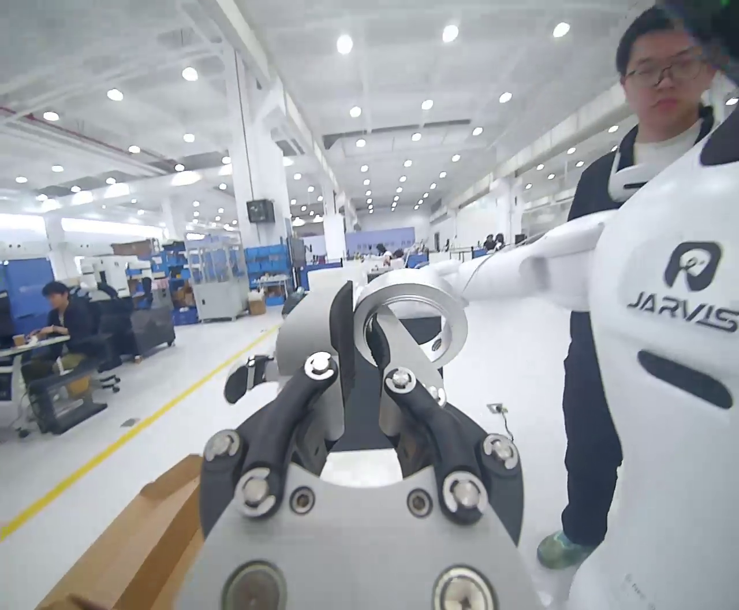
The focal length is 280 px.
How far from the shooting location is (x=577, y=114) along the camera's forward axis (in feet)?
20.631

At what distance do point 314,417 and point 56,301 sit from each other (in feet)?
12.444

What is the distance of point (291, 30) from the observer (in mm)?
4547

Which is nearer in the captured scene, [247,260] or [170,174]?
[247,260]

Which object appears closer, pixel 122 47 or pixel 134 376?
pixel 134 376

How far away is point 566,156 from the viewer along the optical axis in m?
7.131

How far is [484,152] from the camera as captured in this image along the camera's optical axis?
26.540 feet

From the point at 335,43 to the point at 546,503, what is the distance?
6.919 m

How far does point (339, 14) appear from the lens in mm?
4280

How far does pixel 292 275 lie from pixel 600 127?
8.116 metres

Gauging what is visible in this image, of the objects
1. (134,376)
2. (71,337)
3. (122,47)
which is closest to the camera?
(71,337)

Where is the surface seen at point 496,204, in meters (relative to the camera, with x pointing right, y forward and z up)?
(3.890, 7.746, 2.949)

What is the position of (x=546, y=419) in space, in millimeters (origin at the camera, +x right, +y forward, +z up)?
(1269, 1828, -758)

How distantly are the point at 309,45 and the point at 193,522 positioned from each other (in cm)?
684.6

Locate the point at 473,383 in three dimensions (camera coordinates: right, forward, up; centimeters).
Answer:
(100.5, 243.8, -66.6)

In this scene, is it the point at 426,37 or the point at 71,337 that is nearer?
the point at 71,337

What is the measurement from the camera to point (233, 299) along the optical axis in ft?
20.984

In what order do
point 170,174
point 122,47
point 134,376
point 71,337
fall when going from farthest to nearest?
point 170,174 → point 122,47 → point 134,376 → point 71,337

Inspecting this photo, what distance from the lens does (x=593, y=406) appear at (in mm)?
750

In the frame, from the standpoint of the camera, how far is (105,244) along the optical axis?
6638 millimetres

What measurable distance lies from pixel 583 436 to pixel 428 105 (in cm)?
777.4

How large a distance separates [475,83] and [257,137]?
15.914 ft

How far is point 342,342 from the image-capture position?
11.6 centimetres
